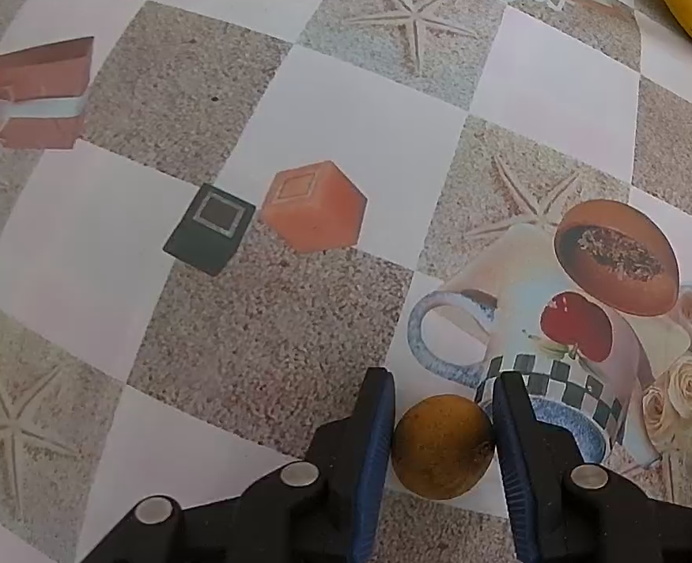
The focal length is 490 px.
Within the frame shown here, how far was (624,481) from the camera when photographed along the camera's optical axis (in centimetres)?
6.7

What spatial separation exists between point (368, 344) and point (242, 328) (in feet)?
0.12

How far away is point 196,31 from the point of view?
0.16 metres

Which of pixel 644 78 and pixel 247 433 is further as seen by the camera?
pixel 644 78

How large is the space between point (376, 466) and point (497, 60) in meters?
0.15

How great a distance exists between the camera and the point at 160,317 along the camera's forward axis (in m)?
0.13

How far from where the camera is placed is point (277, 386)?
129mm

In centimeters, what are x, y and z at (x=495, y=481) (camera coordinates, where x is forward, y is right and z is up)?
(12.6, 4.0, -5.8)

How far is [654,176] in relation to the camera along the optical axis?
15.7 cm

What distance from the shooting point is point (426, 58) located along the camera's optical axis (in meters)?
0.16

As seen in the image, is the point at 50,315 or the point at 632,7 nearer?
the point at 50,315

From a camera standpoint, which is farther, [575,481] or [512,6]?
[512,6]

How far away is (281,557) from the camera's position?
2.40 inches

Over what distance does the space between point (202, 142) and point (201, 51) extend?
0.125 feet

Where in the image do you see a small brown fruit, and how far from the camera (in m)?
(442, 458), 0.102 m

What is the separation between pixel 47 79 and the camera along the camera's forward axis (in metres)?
0.15

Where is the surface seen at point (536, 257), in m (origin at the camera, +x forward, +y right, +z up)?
(0.145, 0.060, 0.007)

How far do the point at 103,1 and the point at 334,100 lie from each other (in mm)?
112

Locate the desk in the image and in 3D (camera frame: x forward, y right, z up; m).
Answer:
(350,110), at (0.153, 0.000, 0.056)
